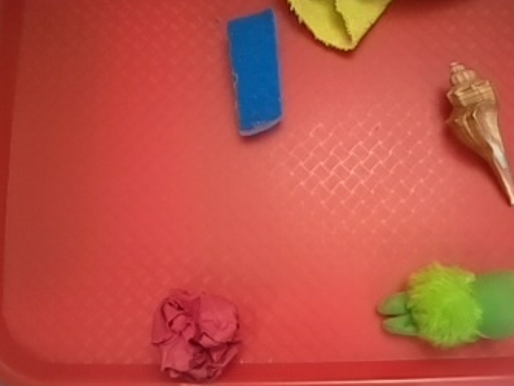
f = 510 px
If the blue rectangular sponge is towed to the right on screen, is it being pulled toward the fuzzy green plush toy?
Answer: Yes
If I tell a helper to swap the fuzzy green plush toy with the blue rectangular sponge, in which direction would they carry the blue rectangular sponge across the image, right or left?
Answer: Right
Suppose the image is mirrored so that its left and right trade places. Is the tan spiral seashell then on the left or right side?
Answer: Left
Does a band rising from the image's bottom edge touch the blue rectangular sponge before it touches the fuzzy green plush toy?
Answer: No
